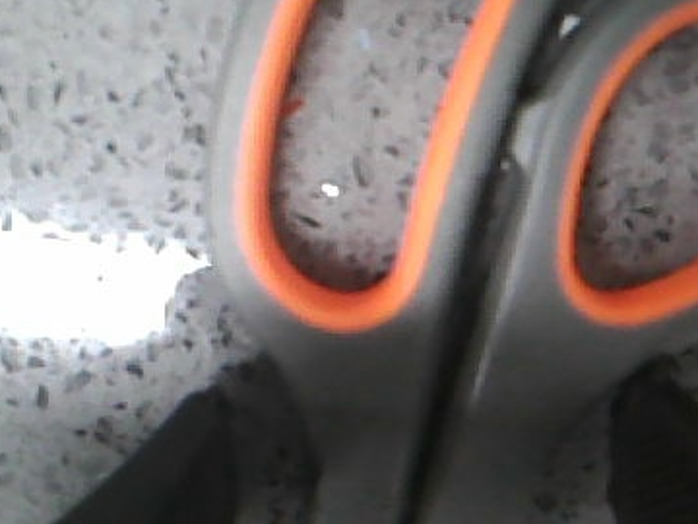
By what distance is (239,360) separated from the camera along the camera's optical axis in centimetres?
12.7

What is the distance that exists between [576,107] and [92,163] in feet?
0.20

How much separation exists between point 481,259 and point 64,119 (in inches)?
2.18

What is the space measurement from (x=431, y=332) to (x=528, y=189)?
0.02 meters

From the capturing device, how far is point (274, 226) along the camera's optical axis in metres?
0.12

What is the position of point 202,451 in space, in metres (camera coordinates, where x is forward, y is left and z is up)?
(0.100, 0.015, -0.019)

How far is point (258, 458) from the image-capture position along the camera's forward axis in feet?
0.42

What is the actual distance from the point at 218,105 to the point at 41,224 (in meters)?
0.03

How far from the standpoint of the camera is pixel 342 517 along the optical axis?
121mm

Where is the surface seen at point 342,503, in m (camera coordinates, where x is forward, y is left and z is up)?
(0.120, 0.001, -0.030)

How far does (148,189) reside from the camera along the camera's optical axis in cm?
12.4

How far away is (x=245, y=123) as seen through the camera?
116mm

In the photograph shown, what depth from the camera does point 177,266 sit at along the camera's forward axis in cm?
12.5

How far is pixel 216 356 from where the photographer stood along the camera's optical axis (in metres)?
0.13

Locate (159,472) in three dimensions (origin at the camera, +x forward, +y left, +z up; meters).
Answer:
(0.095, 0.018, -0.020)

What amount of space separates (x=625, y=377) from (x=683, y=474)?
0.03m

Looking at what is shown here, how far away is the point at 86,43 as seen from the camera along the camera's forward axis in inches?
4.76

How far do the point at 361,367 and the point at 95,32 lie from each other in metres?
0.05
